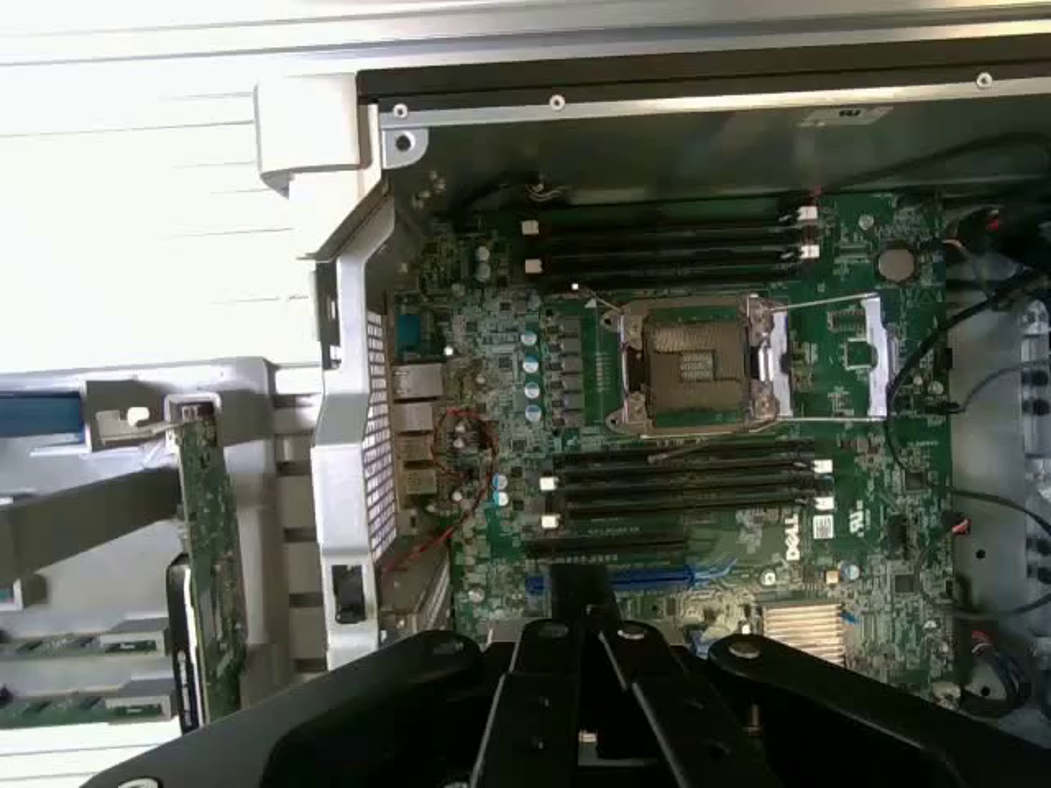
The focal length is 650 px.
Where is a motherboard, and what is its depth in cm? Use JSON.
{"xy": [641, 389], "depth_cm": 35.7}
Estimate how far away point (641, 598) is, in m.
0.366
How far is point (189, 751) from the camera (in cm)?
7.4
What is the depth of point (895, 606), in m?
0.367
